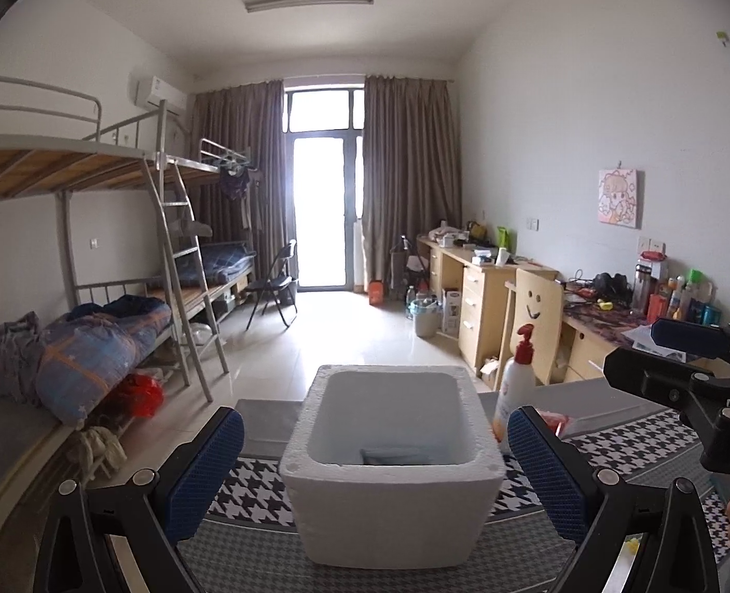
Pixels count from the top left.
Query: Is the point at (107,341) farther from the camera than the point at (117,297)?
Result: no
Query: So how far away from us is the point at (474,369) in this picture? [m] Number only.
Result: 2.01
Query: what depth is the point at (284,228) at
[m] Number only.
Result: 3.62
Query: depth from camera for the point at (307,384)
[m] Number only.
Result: 1.98
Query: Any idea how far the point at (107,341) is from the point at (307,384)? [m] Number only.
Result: 1.28
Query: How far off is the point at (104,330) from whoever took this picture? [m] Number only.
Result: 1.00
